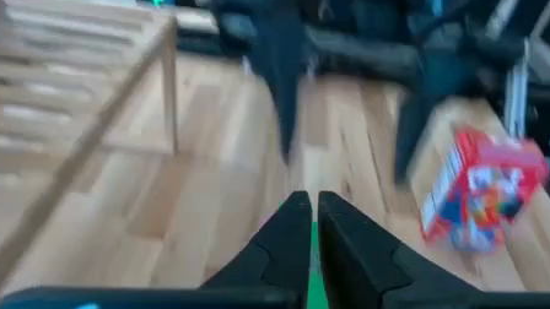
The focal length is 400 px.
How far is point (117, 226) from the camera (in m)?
0.383
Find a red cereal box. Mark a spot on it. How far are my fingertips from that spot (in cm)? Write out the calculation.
Where the fingertips would meet: at (318, 211), depth ≈ 11.0 cm
Red cereal box: at (495, 168), depth ≈ 35.0 cm
Ahead = object depth − fingertip depth = 35.0 − 11.0 = 24.0 cm
Right of the fingertips ≈ 18.0 cm
Down from the fingertips ≈ 0.5 cm
Total distance = √(ahead² + right² + down²) = √(24.0² + 18.0² + 0.5²) = 30.0 cm
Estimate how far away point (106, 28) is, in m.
0.333
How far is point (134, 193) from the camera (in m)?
0.418
